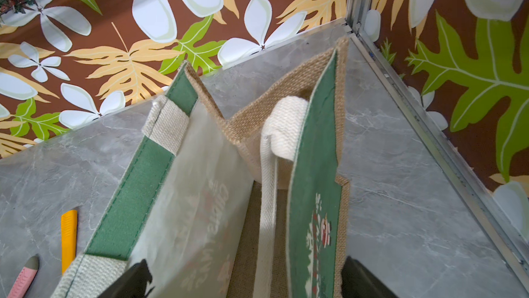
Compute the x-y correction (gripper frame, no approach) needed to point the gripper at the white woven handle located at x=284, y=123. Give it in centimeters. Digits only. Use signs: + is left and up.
-2.5, 5.2
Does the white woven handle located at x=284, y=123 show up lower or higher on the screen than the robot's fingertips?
higher
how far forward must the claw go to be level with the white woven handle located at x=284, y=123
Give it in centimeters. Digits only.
5.2
